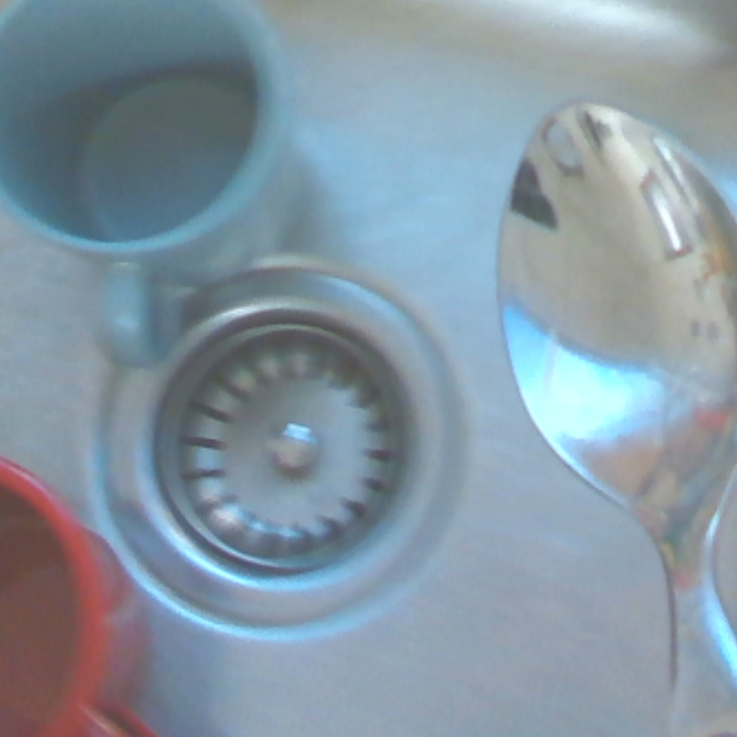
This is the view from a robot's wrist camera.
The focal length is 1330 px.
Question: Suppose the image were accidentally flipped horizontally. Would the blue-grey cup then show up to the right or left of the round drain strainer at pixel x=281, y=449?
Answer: Right

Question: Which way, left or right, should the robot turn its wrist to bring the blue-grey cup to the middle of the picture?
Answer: Left

